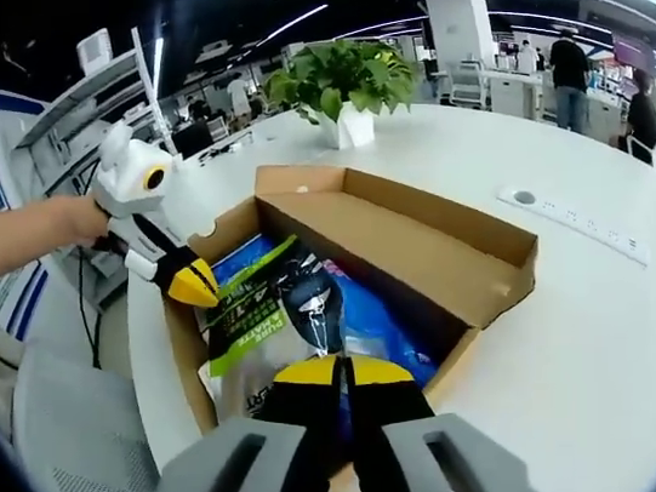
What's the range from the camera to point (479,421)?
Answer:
It's 5 inches away.
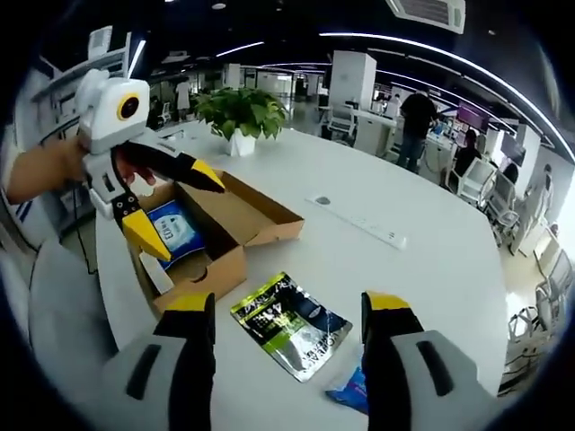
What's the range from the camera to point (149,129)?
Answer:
It's 6 inches away.
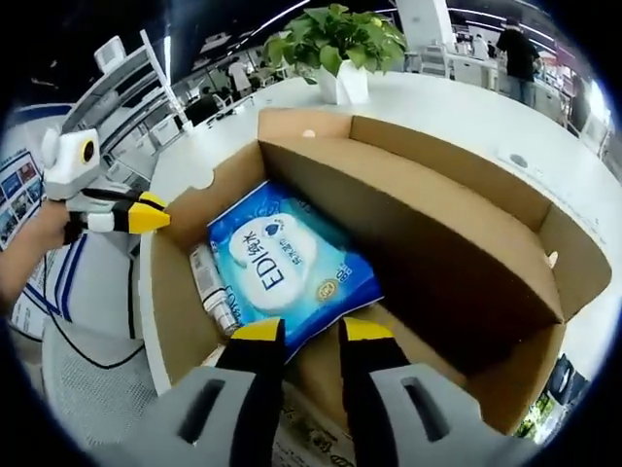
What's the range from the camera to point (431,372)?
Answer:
It's 2 inches away.
